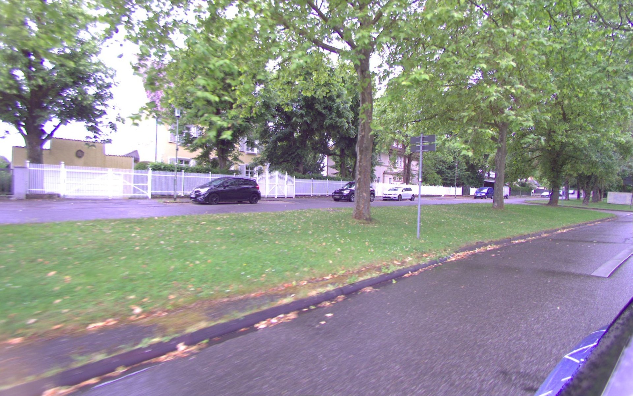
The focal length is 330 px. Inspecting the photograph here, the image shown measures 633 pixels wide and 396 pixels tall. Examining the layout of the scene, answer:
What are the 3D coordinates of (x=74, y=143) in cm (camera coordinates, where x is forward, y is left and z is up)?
(2124, 1545, 316)

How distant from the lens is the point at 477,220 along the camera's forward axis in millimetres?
14741

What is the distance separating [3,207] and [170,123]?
9271 mm

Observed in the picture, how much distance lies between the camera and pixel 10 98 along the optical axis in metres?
16.4

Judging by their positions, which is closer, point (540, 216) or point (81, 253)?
point (81, 253)

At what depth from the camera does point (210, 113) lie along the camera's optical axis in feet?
22.4

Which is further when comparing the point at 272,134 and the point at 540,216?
the point at 272,134

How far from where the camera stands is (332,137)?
3915cm

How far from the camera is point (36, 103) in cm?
1666

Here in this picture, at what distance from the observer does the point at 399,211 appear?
610 inches

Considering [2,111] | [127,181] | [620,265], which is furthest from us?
[127,181]

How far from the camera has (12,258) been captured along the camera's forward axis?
4956 millimetres

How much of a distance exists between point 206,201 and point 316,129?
15.2m

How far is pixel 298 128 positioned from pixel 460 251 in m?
24.3

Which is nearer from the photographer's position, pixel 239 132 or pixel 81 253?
pixel 81 253

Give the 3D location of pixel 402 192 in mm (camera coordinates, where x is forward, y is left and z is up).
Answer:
(31493, -8648, 174)

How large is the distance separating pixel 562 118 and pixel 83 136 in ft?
111

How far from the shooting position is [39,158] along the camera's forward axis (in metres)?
16.8

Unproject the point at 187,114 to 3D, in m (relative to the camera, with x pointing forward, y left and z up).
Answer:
(6.87, 2.63, 1.62)

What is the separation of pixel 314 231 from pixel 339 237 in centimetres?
75

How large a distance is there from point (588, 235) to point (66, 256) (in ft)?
56.1

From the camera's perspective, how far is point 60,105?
1673 cm

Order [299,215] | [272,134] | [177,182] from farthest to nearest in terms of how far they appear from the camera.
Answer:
[272,134] > [177,182] > [299,215]
